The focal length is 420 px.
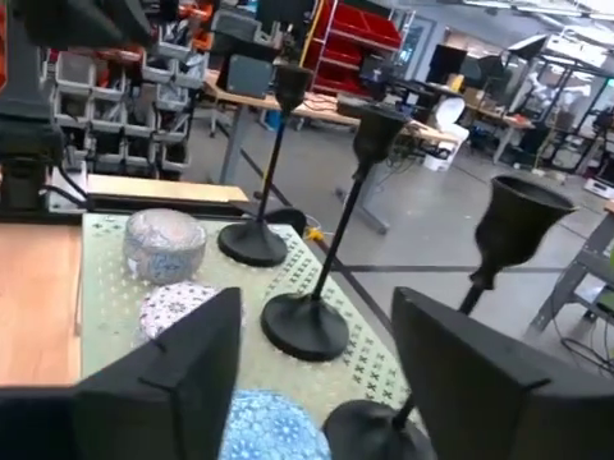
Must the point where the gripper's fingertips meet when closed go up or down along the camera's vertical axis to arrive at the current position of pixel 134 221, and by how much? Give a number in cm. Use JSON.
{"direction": "up", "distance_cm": 2.5}

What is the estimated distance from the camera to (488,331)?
7.9 centimetres

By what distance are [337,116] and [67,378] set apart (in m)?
2.317

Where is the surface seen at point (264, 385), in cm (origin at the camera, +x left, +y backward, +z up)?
(2.7, -25.2, -9.6)

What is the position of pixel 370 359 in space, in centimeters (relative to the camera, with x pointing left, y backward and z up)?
(-4.5, -30.5, -9.5)

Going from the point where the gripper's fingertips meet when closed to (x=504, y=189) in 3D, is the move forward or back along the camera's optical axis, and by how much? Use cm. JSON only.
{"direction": "forward", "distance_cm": 5.3}

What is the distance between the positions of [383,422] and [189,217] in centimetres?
20.2

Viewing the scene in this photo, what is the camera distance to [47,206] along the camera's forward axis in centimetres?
55.2

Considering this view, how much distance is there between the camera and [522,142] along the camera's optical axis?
560.4 cm

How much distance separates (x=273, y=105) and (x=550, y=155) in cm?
457.5

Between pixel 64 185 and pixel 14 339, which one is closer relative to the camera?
pixel 14 339

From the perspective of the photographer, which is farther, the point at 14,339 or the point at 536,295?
the point at 536,295

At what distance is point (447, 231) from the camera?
11.395 feet

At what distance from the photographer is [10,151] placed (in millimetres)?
489

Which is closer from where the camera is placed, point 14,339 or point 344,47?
point 14,339

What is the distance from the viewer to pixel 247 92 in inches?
84.85

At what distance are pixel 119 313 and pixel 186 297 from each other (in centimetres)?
6.2

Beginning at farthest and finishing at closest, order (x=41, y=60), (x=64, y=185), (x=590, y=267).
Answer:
(x=590, y=267) → (x=64, y=185) → (x=41, y=60)

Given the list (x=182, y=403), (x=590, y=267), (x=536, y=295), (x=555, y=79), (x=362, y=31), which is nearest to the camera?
(x=182, y=403)

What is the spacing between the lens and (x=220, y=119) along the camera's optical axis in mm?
3895

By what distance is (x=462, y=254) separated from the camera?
3.131 m

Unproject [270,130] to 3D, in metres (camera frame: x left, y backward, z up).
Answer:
(0.395, -4.356, 1.047)

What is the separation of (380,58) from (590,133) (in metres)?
2.686

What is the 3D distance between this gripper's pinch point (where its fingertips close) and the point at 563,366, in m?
0.057

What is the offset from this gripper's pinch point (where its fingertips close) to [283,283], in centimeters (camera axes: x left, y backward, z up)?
(2.3, -24.7, -2.7)

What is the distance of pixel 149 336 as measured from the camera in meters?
0.211

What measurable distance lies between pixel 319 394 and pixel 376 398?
0.040m
